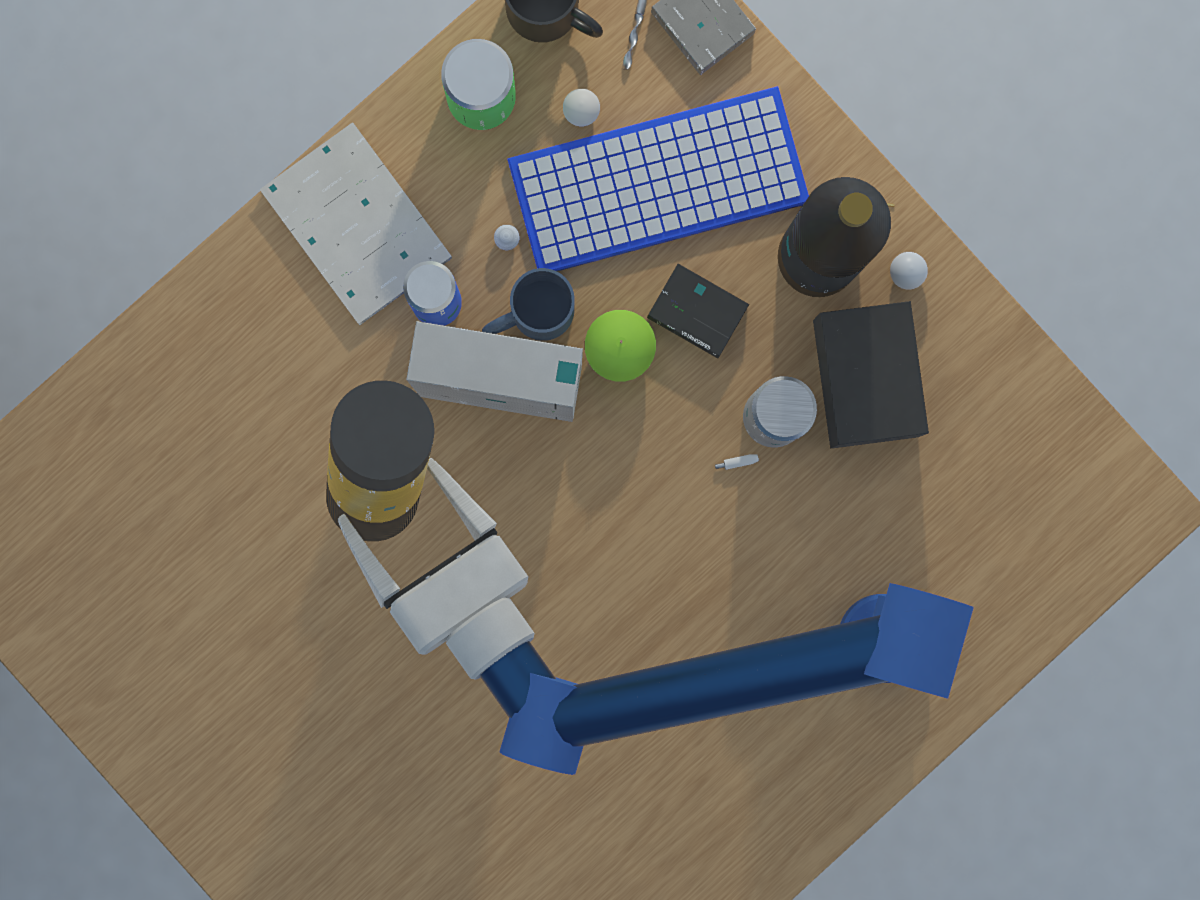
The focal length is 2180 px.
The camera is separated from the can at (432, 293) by two hundred twenty centimetres.
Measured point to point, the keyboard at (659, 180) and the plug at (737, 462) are thirty-one centimetres apart.
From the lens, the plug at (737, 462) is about two hundred thirty-two centimetres away.
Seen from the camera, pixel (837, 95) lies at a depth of three hundred twenty-nine centimetres.
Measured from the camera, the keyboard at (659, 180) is two hundred thirty-three centimetres away.
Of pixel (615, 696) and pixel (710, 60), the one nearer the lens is pixel (615, 696).
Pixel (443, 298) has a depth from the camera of two hundred twenty centimetres.
